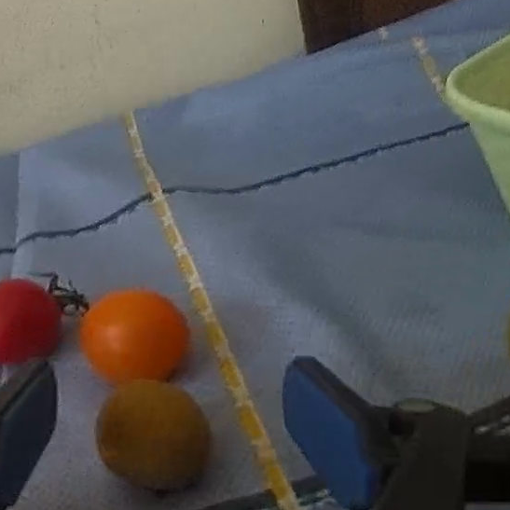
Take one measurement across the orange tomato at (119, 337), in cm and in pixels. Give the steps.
True size ≈ 3.2 cm
Endpoints: (79, 337), (188, 337)
Size in pixels = 188 - 79 = 109 px
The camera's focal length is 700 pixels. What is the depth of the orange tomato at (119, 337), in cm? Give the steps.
Distance from the camera = focal length * true size / size in pixels = 700 * 3.2 / 109 = 20.6 cm
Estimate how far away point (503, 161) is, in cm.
21.2
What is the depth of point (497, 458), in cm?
8.6
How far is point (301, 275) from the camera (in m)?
0.233
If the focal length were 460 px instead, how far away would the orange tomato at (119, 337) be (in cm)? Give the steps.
Distance from the camera = focal length * true size / size in pixels = 460 * 3.2 / 109 = 13.5 cm
